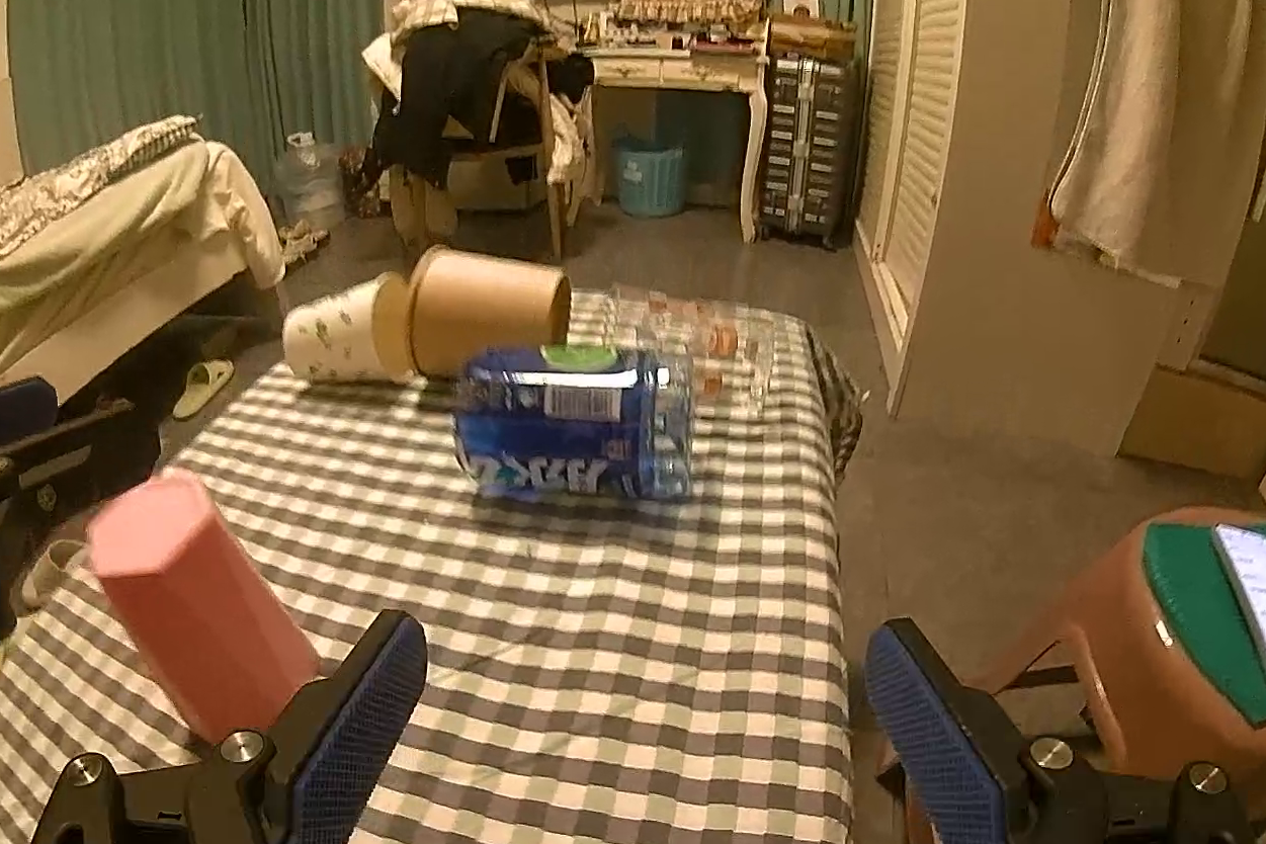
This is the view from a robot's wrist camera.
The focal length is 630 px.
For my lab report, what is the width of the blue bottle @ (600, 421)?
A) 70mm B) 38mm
A
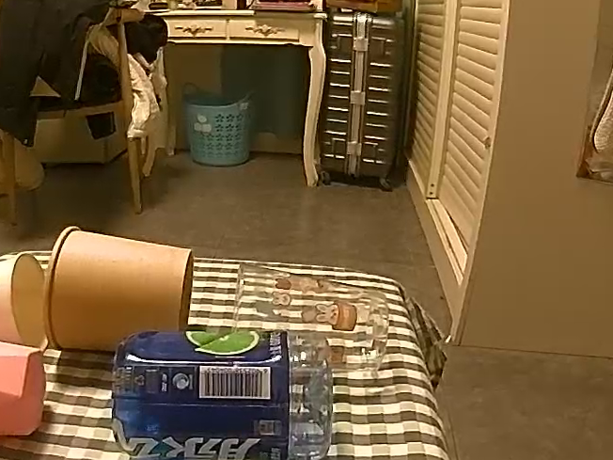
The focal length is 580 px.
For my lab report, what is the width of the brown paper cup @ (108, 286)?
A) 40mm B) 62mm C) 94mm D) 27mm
C
